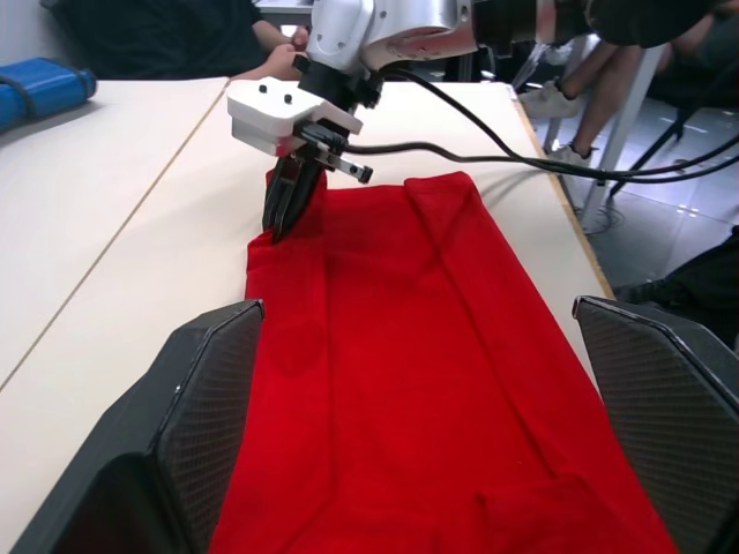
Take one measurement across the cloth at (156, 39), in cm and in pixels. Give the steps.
Real span ≈ 32.3 cm
Endpoints: (76, 39), (256, 39)
Apparent span = 256 − 76 = 180 px
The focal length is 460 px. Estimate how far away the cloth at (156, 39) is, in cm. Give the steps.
Depth = focal length × real span ÷ apparent span = 460 × 32.3 ÷ 180 = 82.5 cm
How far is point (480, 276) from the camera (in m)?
0.336
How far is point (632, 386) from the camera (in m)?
0.080
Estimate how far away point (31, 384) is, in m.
0.281
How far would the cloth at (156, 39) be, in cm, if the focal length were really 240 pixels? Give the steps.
Depth = focal length × real span ÷ apparent span = 240 × 32.3 ÷ 180 = 43.1 cm
